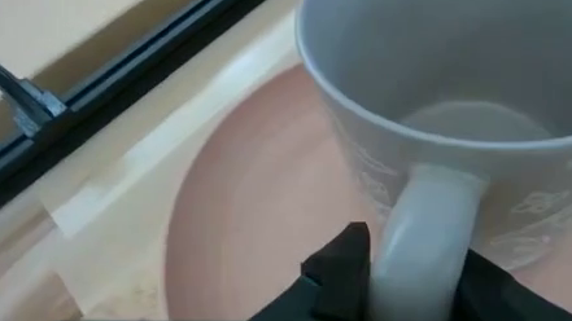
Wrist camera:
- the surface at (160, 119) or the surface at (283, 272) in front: The surface at (283, 272).
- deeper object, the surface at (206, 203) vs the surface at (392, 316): The surface at (206, 203).
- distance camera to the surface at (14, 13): 391 mm.
